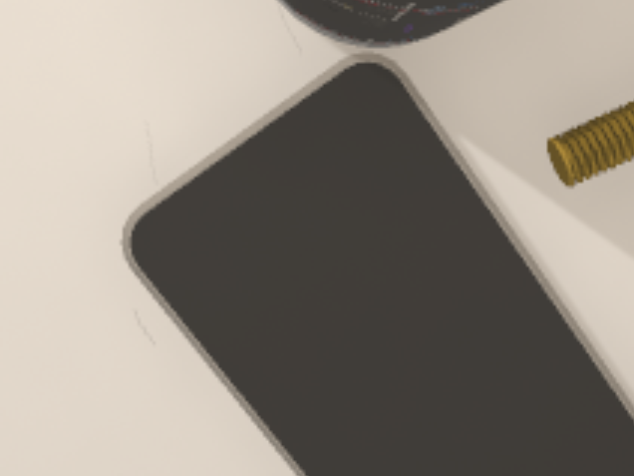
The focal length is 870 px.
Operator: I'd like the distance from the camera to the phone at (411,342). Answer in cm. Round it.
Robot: about 19 cm
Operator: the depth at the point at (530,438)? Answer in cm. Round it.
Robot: about 19 cm
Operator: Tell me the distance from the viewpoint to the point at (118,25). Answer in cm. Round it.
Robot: about 19 cm
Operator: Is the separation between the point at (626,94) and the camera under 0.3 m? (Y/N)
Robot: Y
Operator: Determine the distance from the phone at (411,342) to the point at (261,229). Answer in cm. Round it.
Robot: about 4 cm
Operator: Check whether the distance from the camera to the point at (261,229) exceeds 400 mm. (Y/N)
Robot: N
